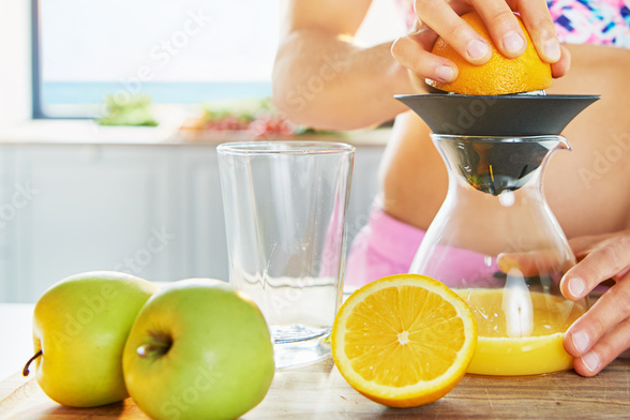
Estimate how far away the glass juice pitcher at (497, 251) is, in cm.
61.2
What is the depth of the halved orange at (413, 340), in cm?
53.7
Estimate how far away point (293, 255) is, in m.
0.588
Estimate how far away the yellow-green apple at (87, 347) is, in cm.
51.7
